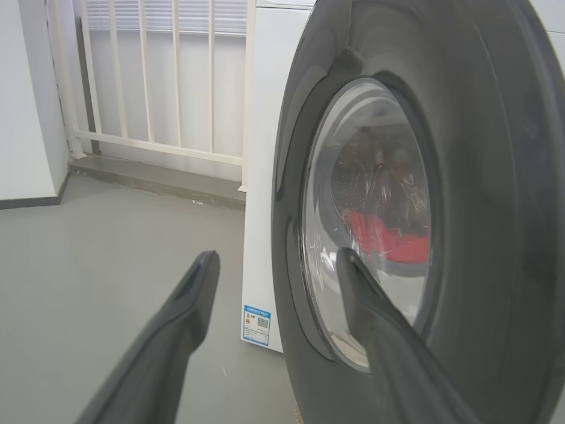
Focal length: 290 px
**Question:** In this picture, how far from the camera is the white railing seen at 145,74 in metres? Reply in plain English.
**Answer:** It's about 1.54 meters away.

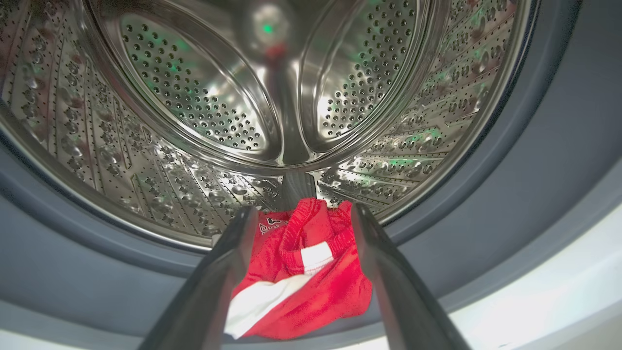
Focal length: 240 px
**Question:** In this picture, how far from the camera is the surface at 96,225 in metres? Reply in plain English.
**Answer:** It's about 0.17 meters away.

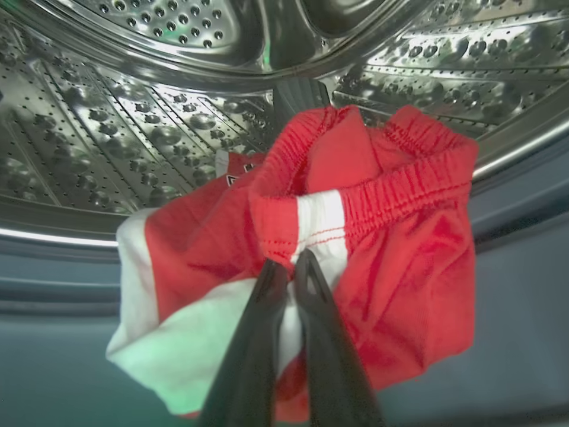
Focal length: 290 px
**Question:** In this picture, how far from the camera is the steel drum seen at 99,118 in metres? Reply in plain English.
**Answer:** It's about 0.26 meters away.

